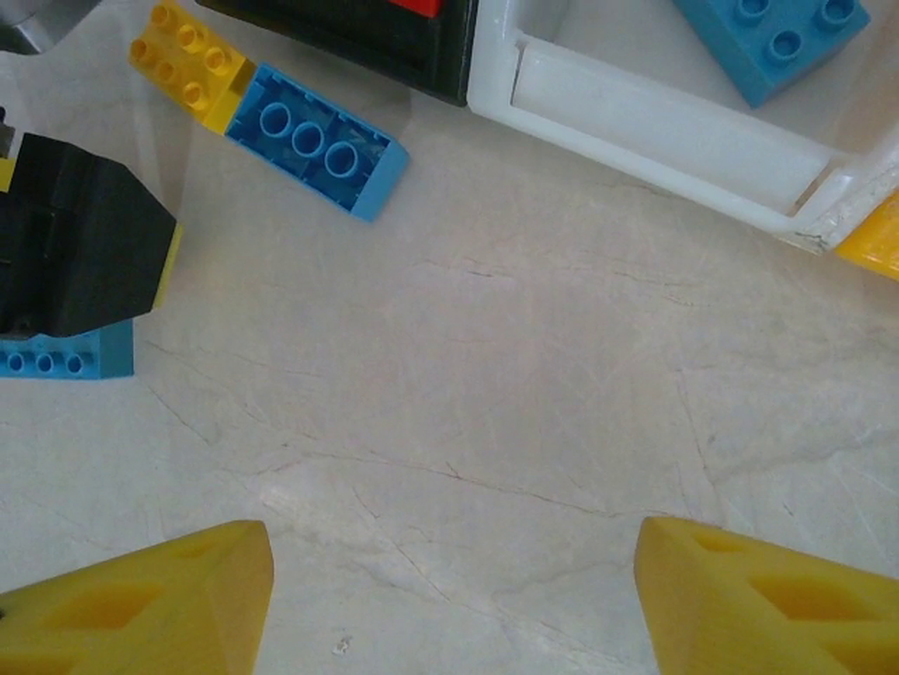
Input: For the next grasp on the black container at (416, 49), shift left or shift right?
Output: left
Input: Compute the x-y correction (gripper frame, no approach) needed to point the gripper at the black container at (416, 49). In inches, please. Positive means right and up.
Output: [-0.4, 3.1]
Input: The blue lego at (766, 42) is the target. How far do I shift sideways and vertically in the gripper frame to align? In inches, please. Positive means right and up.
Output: [3.8, 3.1]
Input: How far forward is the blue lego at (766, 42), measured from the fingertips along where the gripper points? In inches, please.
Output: 4.9
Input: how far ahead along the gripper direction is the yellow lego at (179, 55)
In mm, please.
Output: 180
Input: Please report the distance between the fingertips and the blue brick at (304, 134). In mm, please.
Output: 170
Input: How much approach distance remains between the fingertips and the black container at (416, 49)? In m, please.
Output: 0.135
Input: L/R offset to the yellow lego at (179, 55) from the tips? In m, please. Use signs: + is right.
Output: -0.109
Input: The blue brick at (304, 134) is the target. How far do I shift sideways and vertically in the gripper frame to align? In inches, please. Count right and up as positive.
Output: [-2.2, 2.0]
